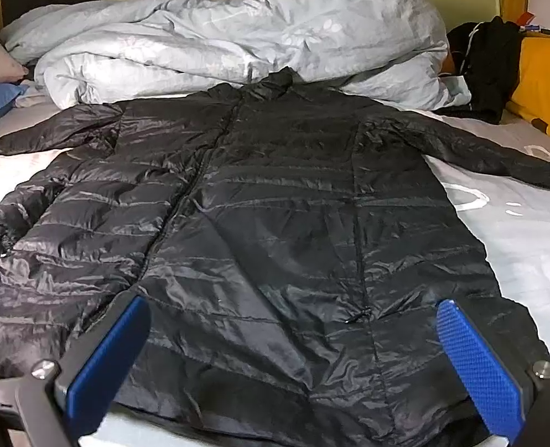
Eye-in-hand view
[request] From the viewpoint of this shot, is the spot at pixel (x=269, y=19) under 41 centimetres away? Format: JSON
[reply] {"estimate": false}
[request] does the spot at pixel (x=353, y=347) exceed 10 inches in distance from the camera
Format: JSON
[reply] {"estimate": false}
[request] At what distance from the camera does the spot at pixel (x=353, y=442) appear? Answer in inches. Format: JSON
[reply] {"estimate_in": 5.2}
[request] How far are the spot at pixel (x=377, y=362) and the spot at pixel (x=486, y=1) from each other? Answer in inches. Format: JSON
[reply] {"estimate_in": 50.8}
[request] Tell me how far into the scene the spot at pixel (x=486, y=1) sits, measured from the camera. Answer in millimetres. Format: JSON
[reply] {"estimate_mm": 841}
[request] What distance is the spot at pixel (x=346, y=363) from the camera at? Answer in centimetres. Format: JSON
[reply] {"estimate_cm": 18.3}
